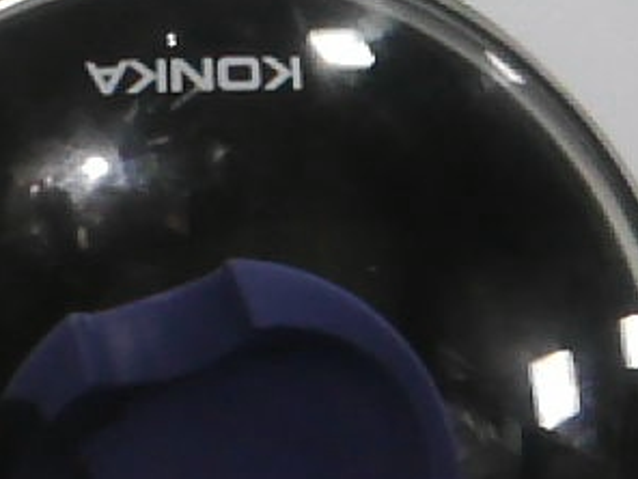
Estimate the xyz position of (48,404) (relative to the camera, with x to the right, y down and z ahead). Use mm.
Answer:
(-33, 20, 130)

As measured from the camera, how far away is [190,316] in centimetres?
13.6

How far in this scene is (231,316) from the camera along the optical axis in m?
0.14

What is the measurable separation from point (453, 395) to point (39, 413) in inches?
3.07

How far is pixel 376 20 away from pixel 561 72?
0.368ft

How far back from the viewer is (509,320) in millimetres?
184

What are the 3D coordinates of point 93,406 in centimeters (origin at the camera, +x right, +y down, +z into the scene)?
(-2.8, 2.1, 13.2)

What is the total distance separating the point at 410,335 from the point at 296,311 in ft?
0.17

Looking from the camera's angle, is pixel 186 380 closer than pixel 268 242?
Yes

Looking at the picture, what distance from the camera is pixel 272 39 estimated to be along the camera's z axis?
0.18 meters

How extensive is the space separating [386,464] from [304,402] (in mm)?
13

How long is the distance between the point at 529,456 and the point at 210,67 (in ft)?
0.28

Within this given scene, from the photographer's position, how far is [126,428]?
13.4 centimetres

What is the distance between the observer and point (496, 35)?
189 millimetres

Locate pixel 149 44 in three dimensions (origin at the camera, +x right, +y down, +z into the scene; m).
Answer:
(-0.028, -0.033, 0.176)

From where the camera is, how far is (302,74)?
0.585ft

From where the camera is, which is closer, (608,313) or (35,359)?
(35,359)

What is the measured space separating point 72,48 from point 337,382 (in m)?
0.08

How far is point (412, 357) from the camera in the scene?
139mm

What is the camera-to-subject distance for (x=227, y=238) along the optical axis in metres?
0.18
